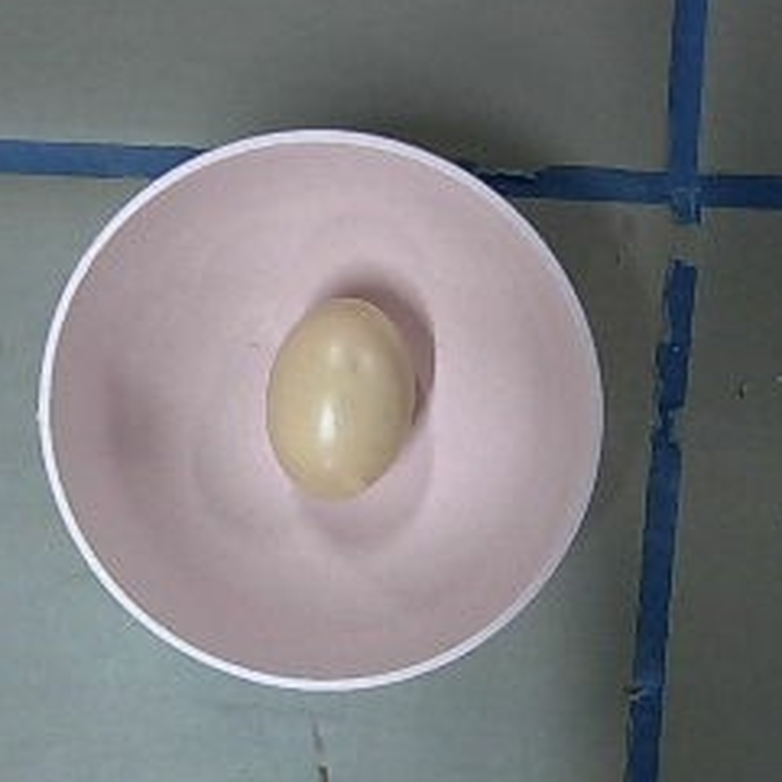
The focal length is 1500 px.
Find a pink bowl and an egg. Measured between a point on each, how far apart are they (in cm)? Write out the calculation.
Pink bowl: pixel (287, 588), depth ~ 44.9 cm
Egg: pixel (345, 394), depth ~ 42.6 cm
Offset across the image ~ 6.0 cm
Depth offset = 44.9 - 42.6 = 2.3 cm
Straight-line distance = sqrt(offset across the image**2 + depth offset**2) = sqrt(6.0**2 + 2.3**2) = 6.4 cm
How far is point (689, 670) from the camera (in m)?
0.477
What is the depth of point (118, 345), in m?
0.426
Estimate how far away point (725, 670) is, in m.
0.476
